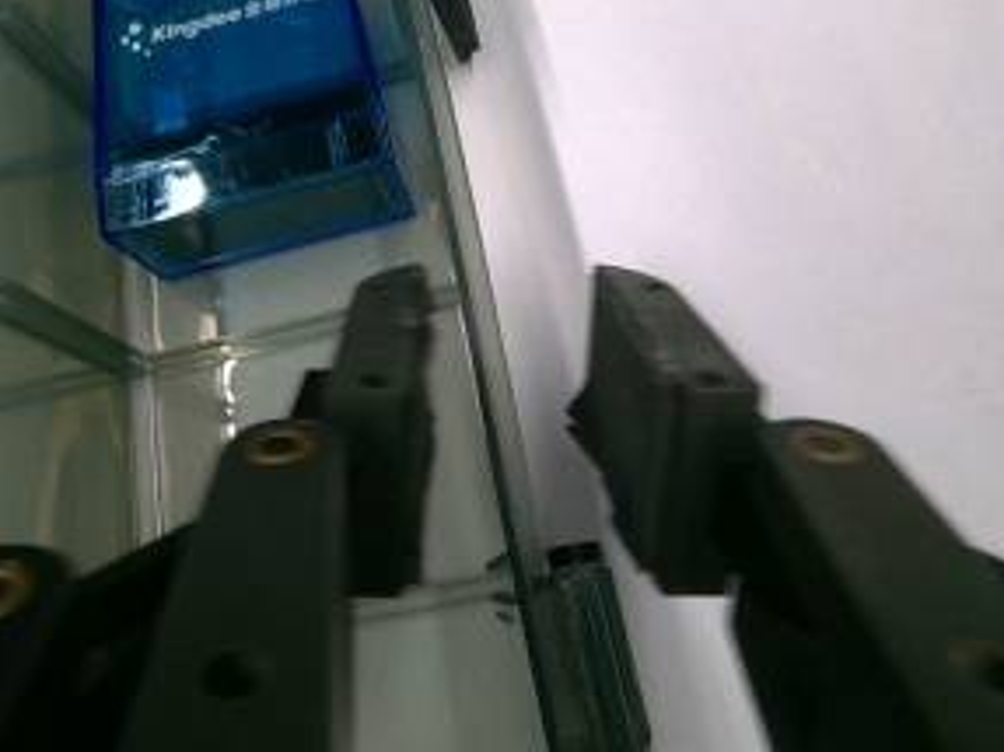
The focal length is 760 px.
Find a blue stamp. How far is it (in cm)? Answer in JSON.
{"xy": [246, 92], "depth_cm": 12.7}
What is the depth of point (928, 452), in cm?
11.6
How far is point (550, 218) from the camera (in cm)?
13.7
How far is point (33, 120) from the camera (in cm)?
12.2
